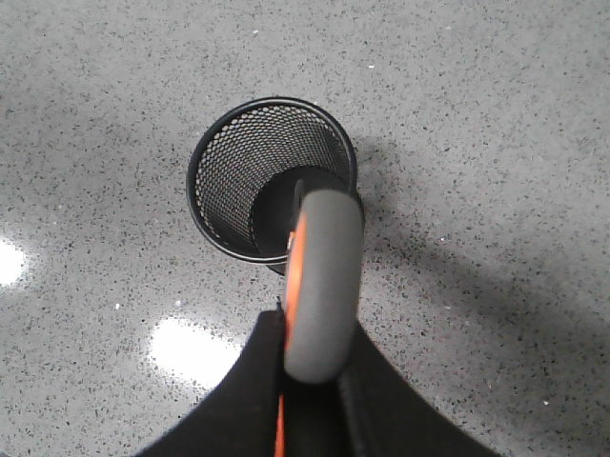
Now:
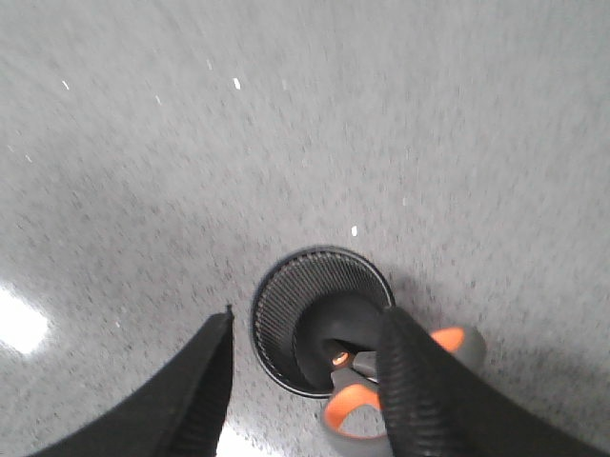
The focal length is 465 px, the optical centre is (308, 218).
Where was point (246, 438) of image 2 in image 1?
[205, 327]
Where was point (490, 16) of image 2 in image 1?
out of view
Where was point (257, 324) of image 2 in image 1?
[198, 192]
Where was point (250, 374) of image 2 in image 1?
[205, 262]
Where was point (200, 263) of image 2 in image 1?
[143, 151]
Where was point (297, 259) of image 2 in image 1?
[242, 115]
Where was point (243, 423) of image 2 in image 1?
[201, 312]
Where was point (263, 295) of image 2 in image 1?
[203, 158]
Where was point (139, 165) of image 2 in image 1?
[65, 48]
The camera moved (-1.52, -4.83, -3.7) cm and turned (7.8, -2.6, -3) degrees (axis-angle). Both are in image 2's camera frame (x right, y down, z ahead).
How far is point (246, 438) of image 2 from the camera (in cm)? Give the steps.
In image 1: (205, 327)
Lens distortion: small
With the camera's turn undone = (205, 327) rotated by (-7.8, 2.6, 3) degrees = (216, 390)
Disparity in y = 390 - 438 = -48 px
Pixels from centre = 390 - 218 = 172 px
Depth = (focal length * move down - pixels from centre * move ahead) / disparity = (465 * (-4.83) - 172 * (-3.7)) / (-48) = (-2245.95 - (-636.4)) / (-48) = -1609.55 / (-48) = 33.5 cm
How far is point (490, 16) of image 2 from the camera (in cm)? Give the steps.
In image 1: out of view, so can't triangulate
Depth ≈ 45.7 cm
